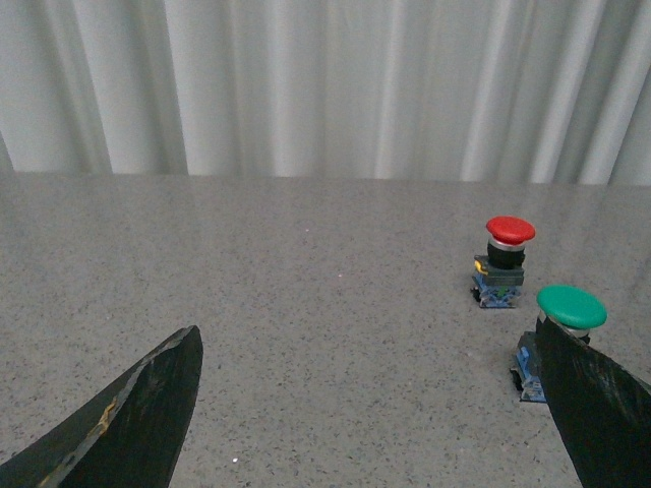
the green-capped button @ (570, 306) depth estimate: 9.5 in.
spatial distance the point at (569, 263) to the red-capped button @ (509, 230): 6.1 in.
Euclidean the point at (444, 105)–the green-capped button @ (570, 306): 17.9 in.
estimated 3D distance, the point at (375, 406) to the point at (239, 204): 14.5 in.
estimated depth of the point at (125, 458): 2.7 in.
